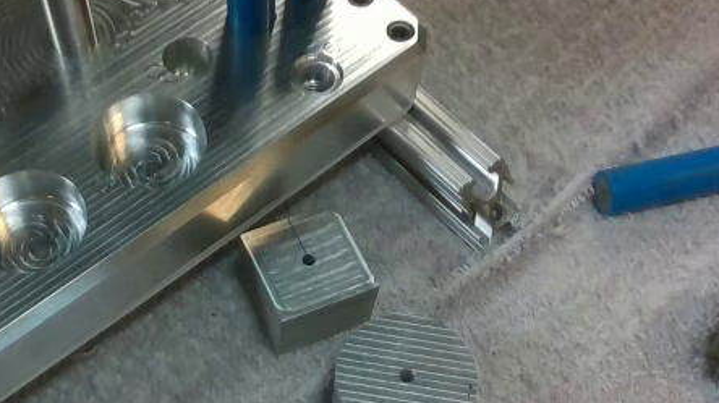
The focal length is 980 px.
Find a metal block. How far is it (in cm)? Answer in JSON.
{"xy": [314, 287], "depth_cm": 35.6}
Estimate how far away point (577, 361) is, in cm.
37.4
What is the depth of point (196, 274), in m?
0.392
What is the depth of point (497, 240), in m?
0.392
